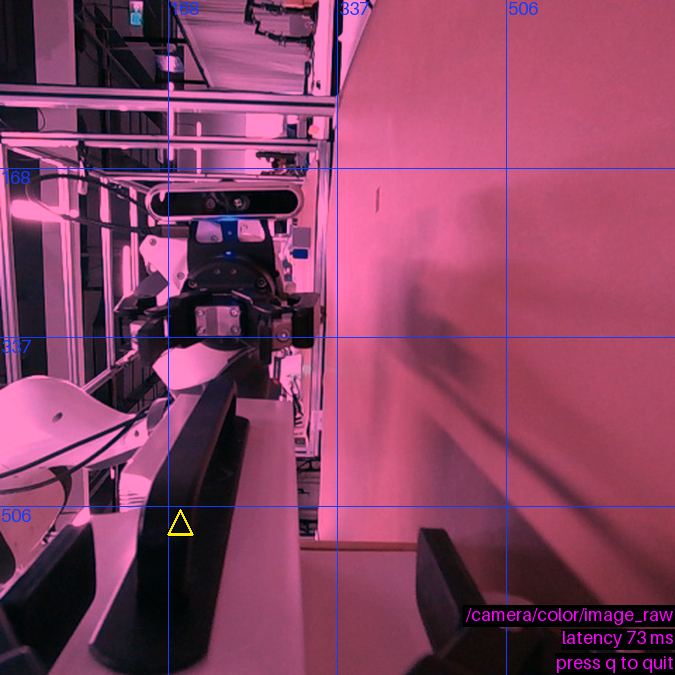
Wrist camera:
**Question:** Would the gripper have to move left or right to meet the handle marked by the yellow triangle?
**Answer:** Left.

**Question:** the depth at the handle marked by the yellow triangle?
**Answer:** About 6.3 inches.

